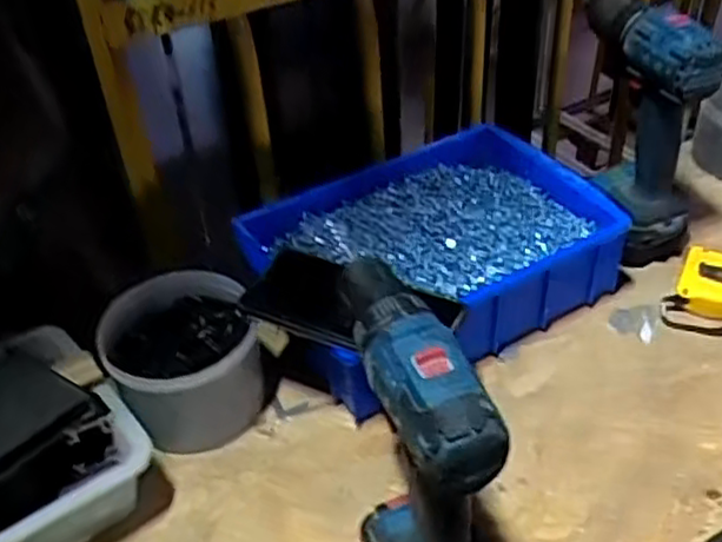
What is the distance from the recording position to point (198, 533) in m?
0.594

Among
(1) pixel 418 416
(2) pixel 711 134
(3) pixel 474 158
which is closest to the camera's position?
(1) pixel 418 416

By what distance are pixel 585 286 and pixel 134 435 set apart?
39.7cm

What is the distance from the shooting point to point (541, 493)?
59.3 centimetres

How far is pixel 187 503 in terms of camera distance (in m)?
0.611

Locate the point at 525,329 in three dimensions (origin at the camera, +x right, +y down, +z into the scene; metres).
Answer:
(0.142, 0.050, 0.701)

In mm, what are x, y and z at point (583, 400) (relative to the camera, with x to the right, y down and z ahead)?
(179, 104, 651)

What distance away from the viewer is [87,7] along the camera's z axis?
70.2cm

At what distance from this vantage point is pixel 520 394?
2.165 feet

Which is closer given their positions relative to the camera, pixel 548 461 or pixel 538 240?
pixel 548 461

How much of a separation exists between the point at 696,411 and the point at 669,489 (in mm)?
81

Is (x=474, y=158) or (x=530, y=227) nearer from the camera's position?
(x=530, y=227)

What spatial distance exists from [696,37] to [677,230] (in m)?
0.193

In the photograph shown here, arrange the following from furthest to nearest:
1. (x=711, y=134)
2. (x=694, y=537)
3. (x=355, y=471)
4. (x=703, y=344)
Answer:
1. (x=711, y=134)
2. (x=703, y=344)
3. (x=355, y=471)
4. (x=694, y=537)

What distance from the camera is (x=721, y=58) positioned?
25.03 inches

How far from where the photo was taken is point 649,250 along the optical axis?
29.81 inches

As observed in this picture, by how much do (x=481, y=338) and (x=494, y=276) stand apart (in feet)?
0.174

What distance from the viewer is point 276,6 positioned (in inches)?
32.36

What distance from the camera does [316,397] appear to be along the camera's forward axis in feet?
2.204

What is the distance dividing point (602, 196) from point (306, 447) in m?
0.342

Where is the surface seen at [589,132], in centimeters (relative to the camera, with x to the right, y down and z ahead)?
(62.4, -37.8, 221.1)

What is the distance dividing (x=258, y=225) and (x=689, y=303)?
388 mm

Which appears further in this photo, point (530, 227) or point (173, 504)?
point (530, 227)
